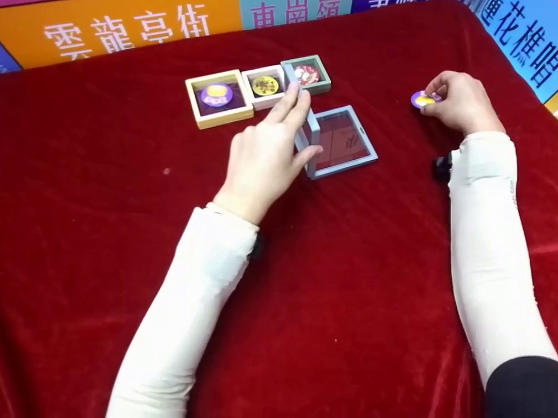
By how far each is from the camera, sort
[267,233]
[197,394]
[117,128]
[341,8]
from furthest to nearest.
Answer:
1. [341,8]
2. [117,128]
3. [267,233]
4. [197,394]

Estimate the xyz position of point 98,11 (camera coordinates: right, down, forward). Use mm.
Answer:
(-293, -324, 534)

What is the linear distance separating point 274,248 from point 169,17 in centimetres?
45.8

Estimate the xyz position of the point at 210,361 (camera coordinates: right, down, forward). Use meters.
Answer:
(-0.077, 0.173, 0.352)

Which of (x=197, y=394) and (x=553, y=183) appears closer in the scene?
(x=197, y=394)

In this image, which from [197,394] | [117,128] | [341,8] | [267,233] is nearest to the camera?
[197,394]

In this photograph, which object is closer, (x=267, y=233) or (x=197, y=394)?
(x=197, y=394)

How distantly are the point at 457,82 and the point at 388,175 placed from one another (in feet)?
0.51

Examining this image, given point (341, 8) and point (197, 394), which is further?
point (341, 8)

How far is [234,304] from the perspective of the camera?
0.38 meters

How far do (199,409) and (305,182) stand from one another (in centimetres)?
30.7

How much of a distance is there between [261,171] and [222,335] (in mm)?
198

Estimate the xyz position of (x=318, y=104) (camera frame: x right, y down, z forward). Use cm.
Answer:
(6.9, -17.9, 52.2)

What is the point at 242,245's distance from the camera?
30.4 centimetres

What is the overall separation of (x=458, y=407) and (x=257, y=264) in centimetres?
28.3

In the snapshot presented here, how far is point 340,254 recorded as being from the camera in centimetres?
40.3

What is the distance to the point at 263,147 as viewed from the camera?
0.31 meters

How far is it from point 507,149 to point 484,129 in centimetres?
3.6

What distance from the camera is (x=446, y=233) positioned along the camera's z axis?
40.8 cm

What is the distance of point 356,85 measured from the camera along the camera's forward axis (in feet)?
1.74

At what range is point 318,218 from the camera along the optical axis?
426mm

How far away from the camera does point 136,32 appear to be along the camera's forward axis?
1.875 feet

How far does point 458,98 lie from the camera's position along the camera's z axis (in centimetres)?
40.2
